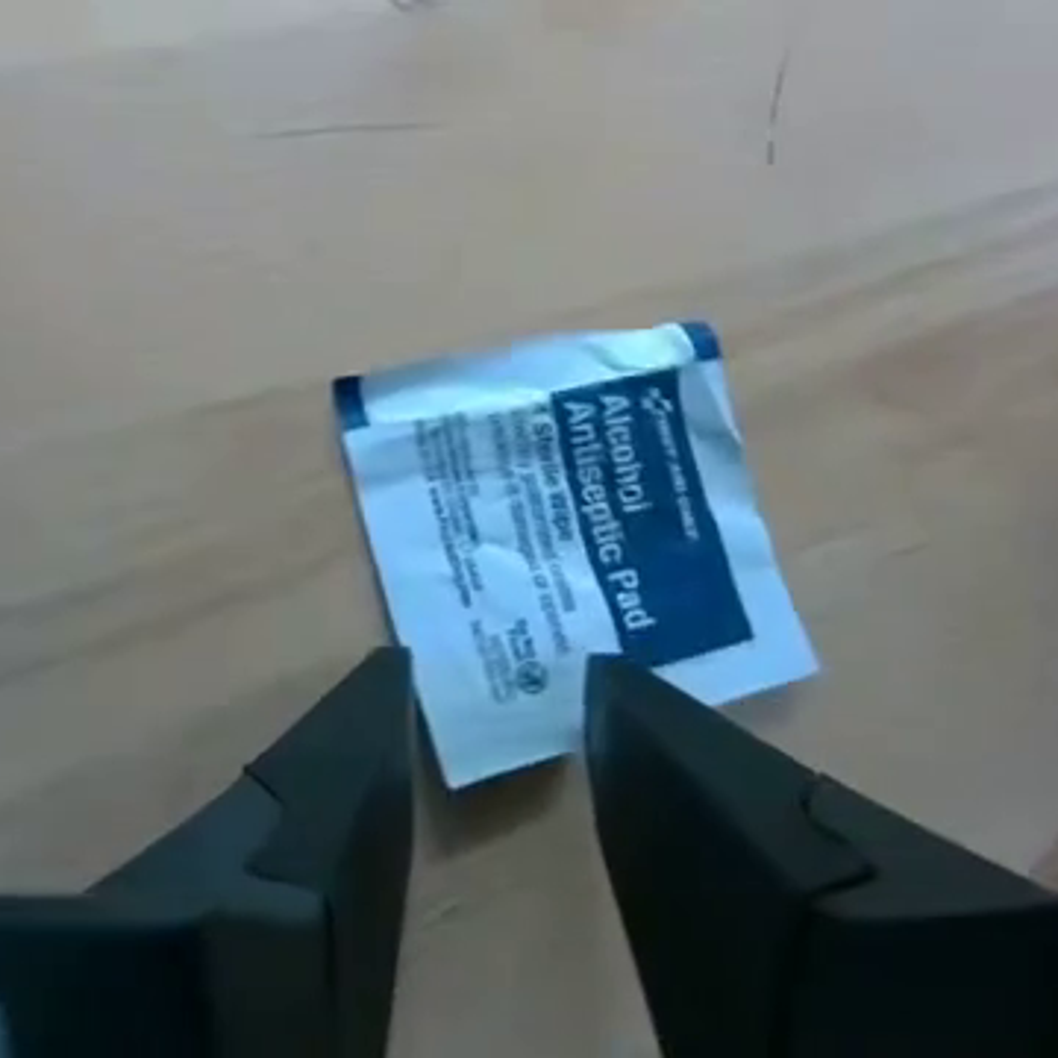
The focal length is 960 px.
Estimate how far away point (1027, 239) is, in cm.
14.4
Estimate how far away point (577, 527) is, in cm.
11.7
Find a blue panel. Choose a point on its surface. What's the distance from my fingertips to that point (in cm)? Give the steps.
Where the fingertips would meet: pixel (512, 704), depth ~ 11.0 cm
Blue panel: pixel (659, 515), depth ~ 12.0 cm
Ahead = object depth - fingertip depth = 12.0 - 11.0 = 1.0 cm
Right of the fingertips ~ 1.9 cm
Down from the fingertips ~ -2.2 cm
Distance = sqrt(ahead**2 + right**2 + down**2) = sqrt(1.0**2 + 1.9**2 + (-2.2)**2) = 3.1 cm
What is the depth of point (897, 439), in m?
0.13
